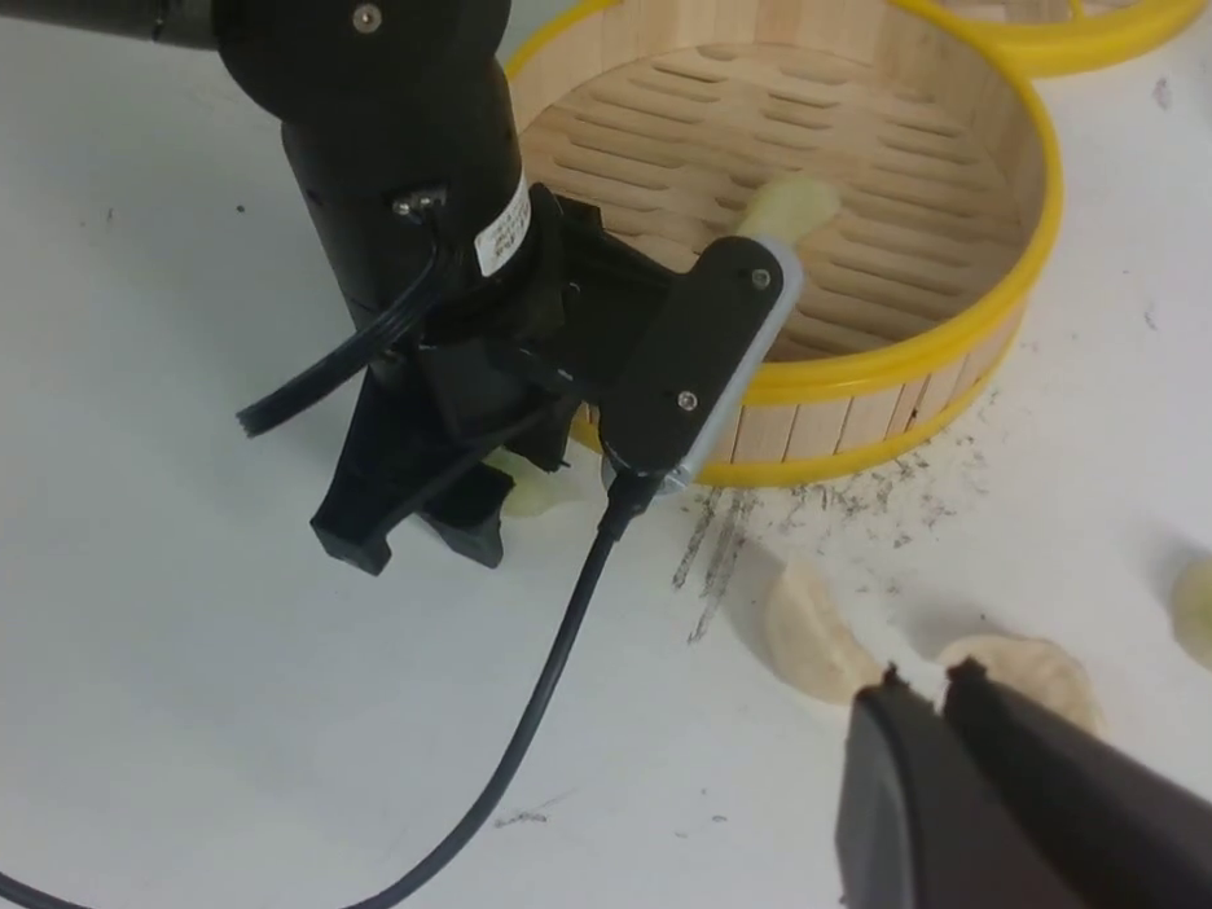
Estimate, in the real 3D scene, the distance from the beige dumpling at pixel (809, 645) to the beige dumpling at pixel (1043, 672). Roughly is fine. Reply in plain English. About 7 cm.
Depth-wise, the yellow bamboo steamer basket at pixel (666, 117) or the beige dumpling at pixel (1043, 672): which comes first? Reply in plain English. The beige dumpling is closer.
